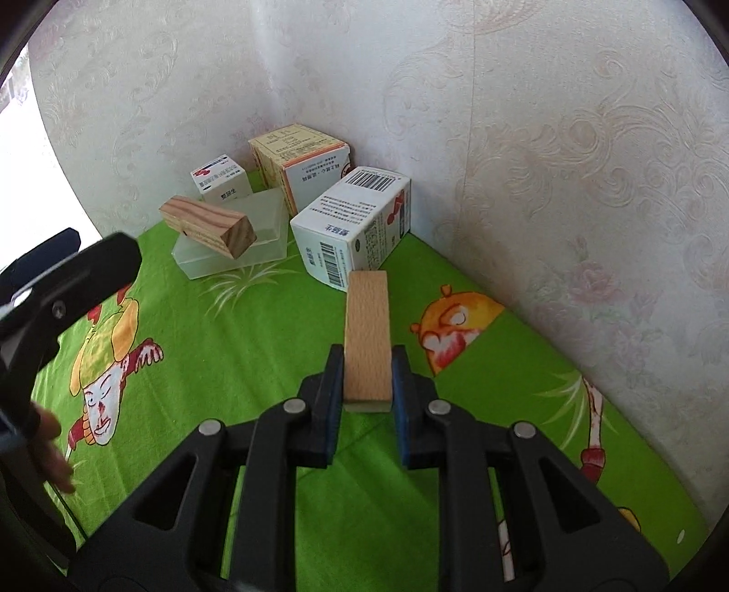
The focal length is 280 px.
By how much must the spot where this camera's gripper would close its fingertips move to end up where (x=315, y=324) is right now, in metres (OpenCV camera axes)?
(-0.034, -0.012, 0.043)

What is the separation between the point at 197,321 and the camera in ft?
0.581

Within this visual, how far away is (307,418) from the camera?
0.072 meters

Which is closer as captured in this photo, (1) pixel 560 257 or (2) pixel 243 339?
(1) pixel 560 257

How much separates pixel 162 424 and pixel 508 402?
0.210 meters

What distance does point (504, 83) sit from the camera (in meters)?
0.089

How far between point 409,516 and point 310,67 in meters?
0.312

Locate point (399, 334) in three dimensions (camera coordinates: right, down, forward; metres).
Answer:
(0.018, 0.030, 0.163)

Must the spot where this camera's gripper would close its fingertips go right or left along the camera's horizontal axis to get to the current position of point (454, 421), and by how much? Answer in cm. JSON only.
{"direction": "right", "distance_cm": 2.2}

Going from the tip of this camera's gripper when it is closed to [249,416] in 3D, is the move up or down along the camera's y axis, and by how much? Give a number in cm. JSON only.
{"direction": "down", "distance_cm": 3.7}

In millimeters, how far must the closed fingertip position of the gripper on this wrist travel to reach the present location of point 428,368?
39

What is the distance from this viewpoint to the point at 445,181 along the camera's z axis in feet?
0.515

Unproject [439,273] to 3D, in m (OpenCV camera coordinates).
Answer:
(0.049, -0.008, 0.190)

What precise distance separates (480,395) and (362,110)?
0.199m

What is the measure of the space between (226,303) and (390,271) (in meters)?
0.121

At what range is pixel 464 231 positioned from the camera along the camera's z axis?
0.169m

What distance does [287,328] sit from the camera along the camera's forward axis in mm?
172

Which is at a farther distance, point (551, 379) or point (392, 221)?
point (392, 221)

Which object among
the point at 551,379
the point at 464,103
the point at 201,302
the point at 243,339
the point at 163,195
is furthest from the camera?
the point at 163,195

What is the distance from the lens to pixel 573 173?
0.294 feet

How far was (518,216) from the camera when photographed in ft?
0.423

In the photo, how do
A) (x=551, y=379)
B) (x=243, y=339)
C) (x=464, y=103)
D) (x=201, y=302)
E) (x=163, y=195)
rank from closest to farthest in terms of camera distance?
(x=464, y=103), (x=551, y=379), (x=243, y=339), (x=201, y=302), (x=163, y=195)

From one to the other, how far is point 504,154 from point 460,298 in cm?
9.5

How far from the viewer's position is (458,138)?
13.0cm

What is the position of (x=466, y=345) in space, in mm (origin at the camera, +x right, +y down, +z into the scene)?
(57, 36, 155)

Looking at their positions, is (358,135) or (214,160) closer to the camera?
(358,135)

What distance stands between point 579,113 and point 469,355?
0.137 m
